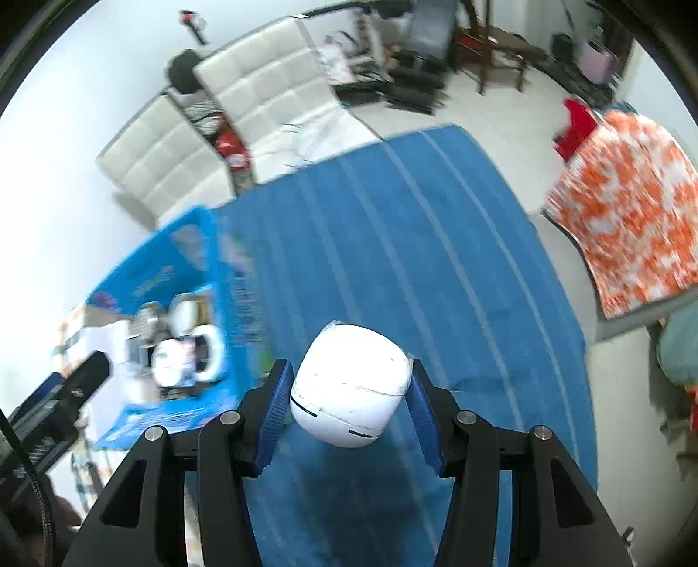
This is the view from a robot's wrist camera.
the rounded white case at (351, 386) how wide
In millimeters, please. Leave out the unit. 43
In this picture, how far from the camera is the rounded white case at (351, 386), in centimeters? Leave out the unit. 9.6
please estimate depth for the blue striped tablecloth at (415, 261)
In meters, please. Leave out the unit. 0.305
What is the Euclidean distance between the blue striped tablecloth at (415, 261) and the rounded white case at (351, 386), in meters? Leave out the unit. 0.235
